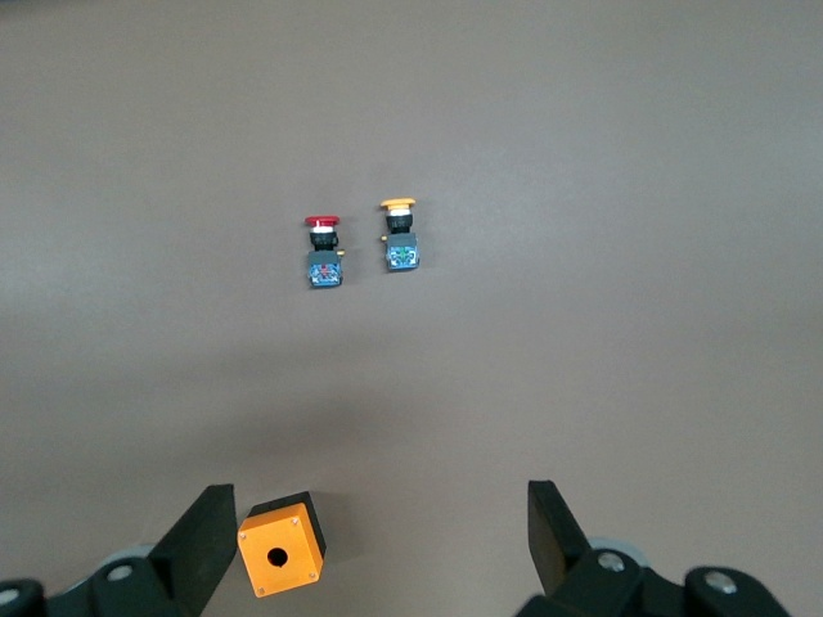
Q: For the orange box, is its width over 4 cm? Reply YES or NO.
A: YES
